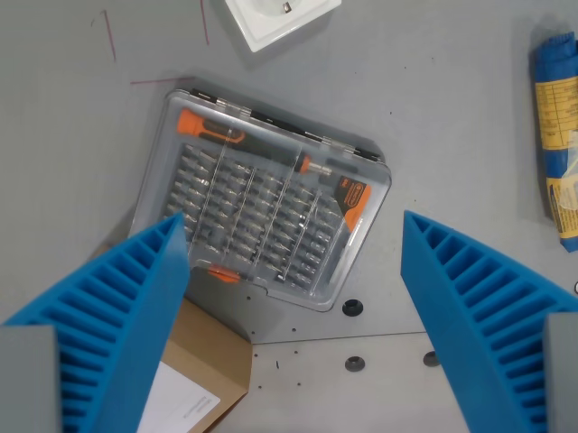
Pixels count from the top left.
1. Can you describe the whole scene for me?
A clear plastic case of screwdriver bits with orange and black tools lies on a grey surface between two blue ribbed gripper fingers. A white socket is at the top edge, a blue and yellow packaged item is on the right, and a brown cardboard box with a white label is at the lower left. There are also a few red marks and small black round pieces on the surface.
2. What depth would a depth sensor at the camera report for the white socket at 278,17? Use m. Digits only.
0.327
3. Estimate the distance that separates the white socket at 278,17 and pixel 271,219. Use m. Digits only.
0.148
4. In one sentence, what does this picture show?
It shows a view from above of a robot gripper's blue fingers on either side of a transparent case of screwdriver bits on a grey surface.
5. Could you estimate how far the brown cardboard box at 202,374 is from the camera? Use m. Digits only.
0.421
6. Estimate how far the brown cardboard box at 202,374 lies from pixel 310,141 in the physical scene. Use m. Digits only.
0.196
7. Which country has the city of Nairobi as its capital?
Nairobi is the capital of Kenya.
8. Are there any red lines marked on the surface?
Yes, there are a few thin red lines near the upper left.
